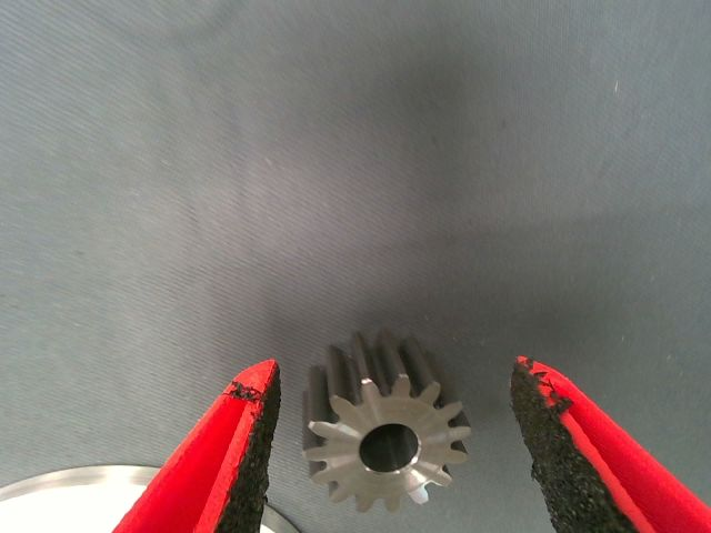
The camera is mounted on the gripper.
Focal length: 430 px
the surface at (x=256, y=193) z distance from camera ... 10.6 cm
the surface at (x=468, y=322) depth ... 12.5 cm
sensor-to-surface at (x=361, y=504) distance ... 11.4 cm
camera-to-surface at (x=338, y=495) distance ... 11.3 cm
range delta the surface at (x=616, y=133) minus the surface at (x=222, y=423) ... 4.3 cm
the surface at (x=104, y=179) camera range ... 10.0 cm
